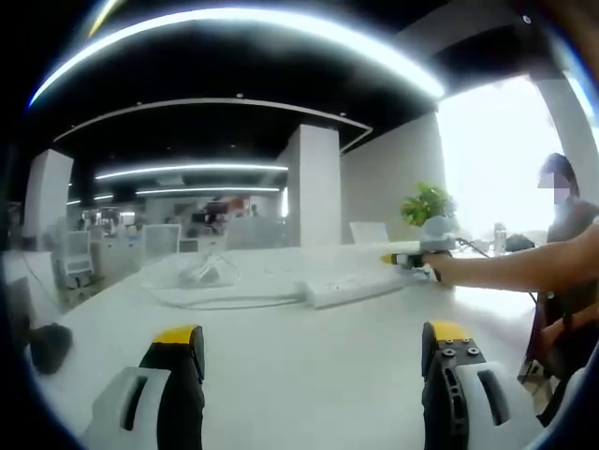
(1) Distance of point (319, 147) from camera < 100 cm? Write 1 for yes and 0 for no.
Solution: 0
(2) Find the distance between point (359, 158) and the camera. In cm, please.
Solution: 332.7 cm
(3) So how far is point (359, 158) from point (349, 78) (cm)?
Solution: 162.2 cm
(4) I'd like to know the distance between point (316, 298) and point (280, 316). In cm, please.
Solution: 6.6 cm
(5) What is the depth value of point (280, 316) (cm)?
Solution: 25.8 cm
